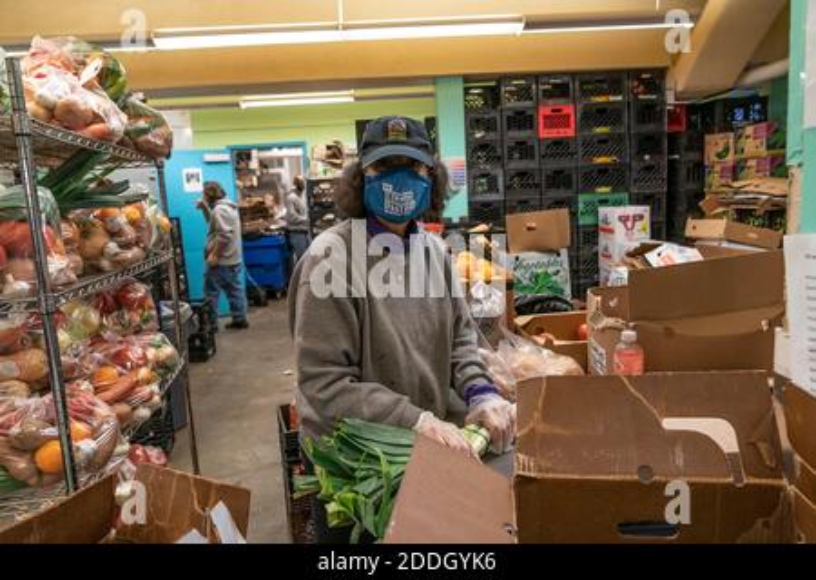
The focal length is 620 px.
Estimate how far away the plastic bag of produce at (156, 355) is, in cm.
227.0
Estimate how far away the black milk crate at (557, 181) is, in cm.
569.1
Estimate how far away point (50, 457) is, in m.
1.460
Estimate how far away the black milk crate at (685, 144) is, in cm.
602.7
